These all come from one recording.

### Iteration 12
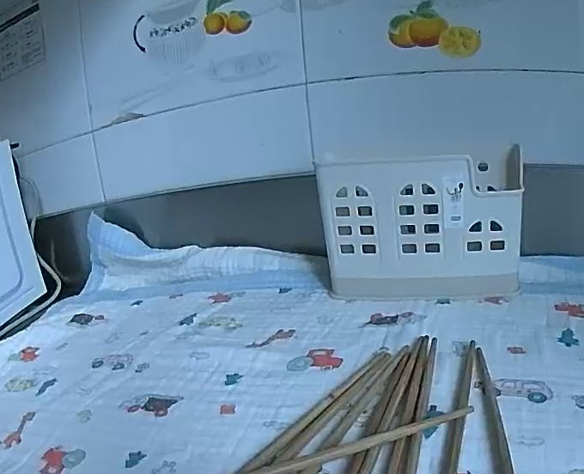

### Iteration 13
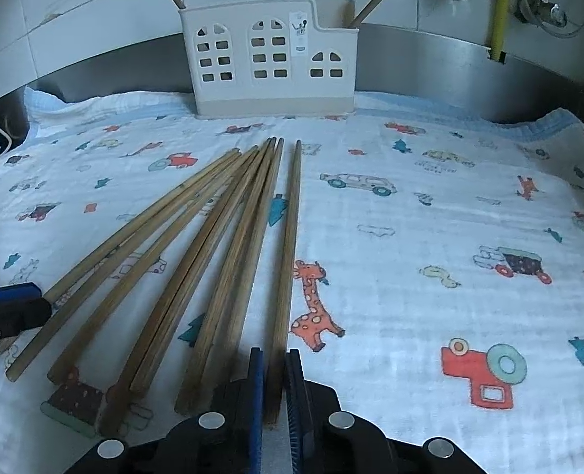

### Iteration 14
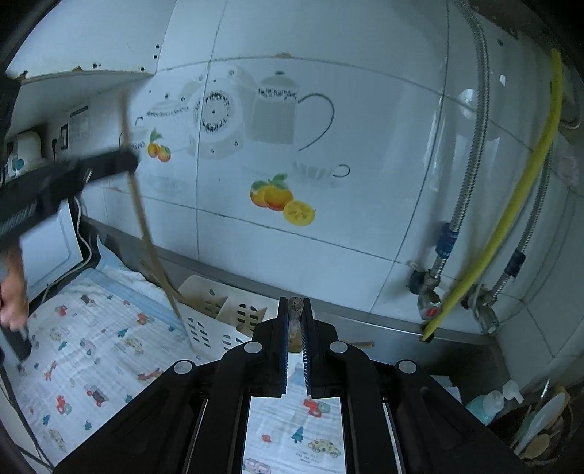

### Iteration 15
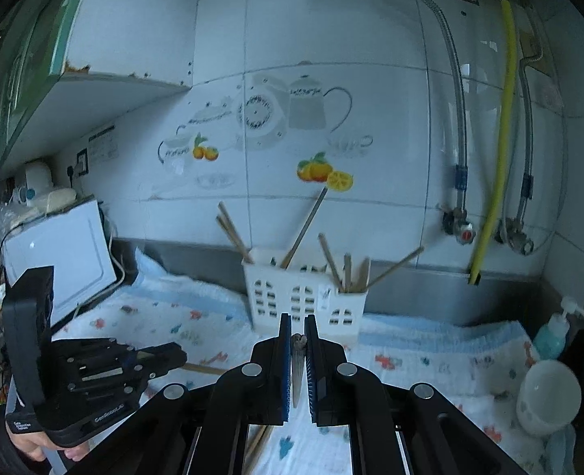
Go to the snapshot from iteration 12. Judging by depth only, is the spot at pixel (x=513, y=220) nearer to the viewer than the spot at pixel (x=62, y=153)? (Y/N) Y
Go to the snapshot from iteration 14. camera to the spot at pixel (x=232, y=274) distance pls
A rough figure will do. 16 in from the camera.
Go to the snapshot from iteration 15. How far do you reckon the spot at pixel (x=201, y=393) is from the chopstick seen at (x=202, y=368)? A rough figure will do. It comes to 13 in.
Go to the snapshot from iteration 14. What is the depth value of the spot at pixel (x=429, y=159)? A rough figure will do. That's 9 in.
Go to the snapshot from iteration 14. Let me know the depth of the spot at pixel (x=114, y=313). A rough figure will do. Roughly 14 in.
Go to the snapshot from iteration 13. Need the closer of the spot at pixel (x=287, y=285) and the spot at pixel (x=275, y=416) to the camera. That's the spot at pixel (x=275, y=416).
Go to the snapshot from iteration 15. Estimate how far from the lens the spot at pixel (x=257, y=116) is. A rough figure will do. The spot at pixel (x=257, y=116) sits about 17 in away.
